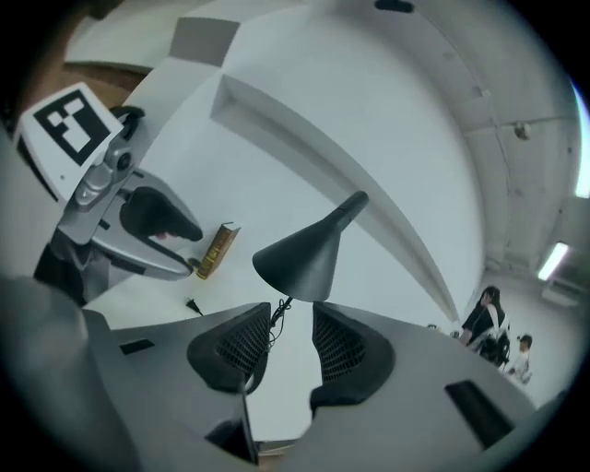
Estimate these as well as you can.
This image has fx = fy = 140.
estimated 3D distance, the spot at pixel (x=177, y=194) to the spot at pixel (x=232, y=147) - 0.334 metres
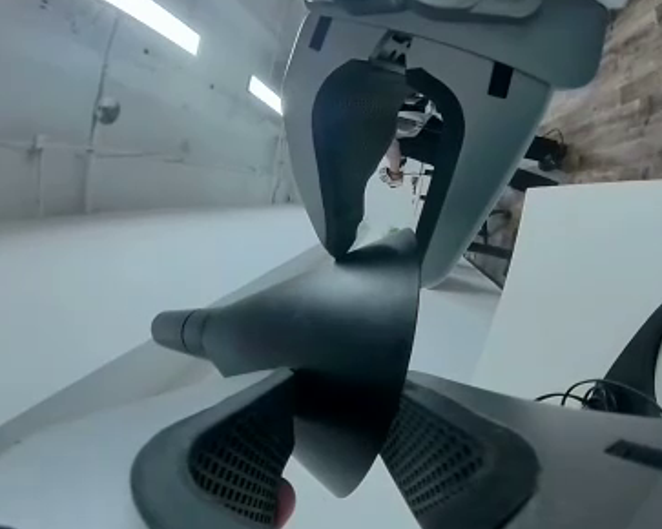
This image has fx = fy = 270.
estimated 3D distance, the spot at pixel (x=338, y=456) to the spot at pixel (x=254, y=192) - 4.137 metres
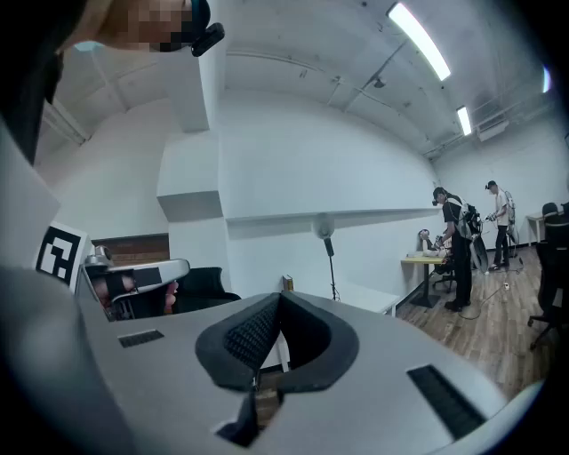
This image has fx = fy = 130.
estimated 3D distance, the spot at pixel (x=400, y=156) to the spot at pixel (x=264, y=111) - 2.457 metres
